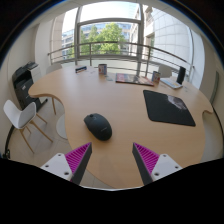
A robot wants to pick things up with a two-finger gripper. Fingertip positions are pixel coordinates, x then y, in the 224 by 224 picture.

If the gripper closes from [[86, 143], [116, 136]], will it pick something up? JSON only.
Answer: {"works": false, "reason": "slips"}

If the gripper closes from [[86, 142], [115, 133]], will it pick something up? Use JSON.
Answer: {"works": false, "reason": "slips"}

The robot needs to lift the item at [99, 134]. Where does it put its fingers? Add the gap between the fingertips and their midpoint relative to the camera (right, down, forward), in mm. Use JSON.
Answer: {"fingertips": [[86, 133], [108, 121]], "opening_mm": 84, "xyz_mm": [-44, 48, 268]}

